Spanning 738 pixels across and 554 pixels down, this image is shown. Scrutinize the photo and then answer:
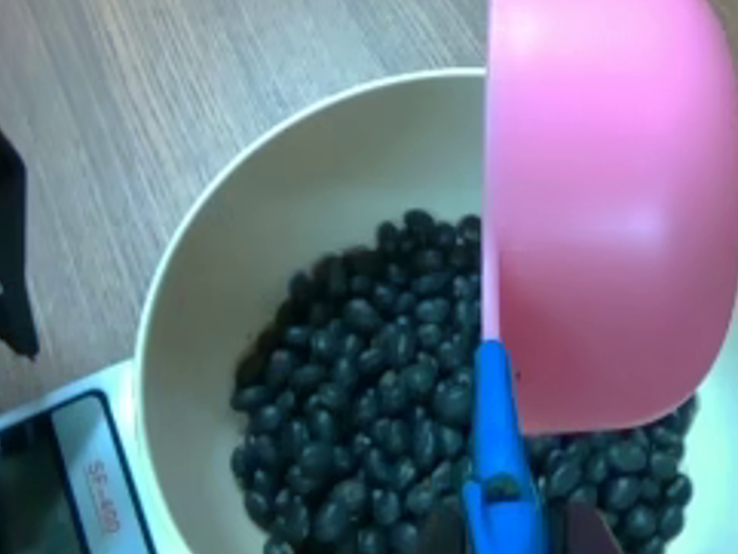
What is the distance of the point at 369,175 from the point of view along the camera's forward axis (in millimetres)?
300

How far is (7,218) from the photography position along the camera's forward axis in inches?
11.16

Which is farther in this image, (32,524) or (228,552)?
(32,524)

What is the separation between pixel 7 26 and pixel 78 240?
108 mm

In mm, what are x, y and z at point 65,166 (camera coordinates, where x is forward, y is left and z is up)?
(390, 111, 42)

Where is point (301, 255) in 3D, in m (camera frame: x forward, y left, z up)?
(0.303, 0.019, 0.007)

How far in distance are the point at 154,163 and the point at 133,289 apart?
5.2cm

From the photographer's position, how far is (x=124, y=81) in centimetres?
40.7

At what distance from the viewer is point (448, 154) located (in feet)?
0.990

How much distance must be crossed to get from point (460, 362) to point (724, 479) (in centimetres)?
8.0

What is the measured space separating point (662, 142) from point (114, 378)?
0.239m

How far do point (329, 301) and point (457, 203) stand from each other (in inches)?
2.03

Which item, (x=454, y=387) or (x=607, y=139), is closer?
(x=607, y=139)

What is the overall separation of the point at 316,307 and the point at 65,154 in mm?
145

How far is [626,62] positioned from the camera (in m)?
0.127

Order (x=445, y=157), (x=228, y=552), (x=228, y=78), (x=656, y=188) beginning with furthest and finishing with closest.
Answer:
(x=228, y=78)
(x=445, y=157)
(x=228, y=552)
(x=656, y=188)

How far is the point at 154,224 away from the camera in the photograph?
37.9 centimetres

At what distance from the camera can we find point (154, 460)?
0.771 ft

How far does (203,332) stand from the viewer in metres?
0.274

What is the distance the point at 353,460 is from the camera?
11.00 inches

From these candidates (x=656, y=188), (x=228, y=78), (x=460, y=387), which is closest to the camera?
(x=656, y=188)

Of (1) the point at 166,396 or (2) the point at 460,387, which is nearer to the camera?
(1) the point at 166,396

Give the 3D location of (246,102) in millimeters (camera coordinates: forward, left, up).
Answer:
(401, 47, 70)
